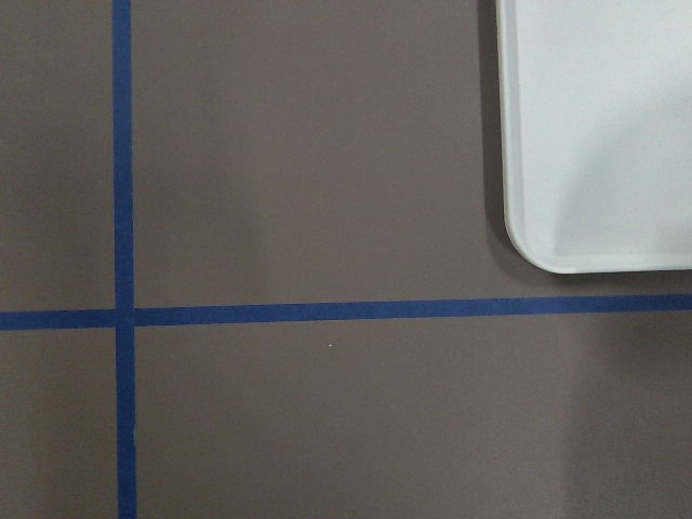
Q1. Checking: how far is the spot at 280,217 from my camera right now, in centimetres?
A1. 28.5

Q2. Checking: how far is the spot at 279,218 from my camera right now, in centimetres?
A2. 28.5

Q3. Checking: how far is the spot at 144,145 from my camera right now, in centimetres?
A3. 27.9

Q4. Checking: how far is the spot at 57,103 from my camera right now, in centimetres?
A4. 27.6

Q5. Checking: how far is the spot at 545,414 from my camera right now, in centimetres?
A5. 29.6

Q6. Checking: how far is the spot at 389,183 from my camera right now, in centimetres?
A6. 29.1

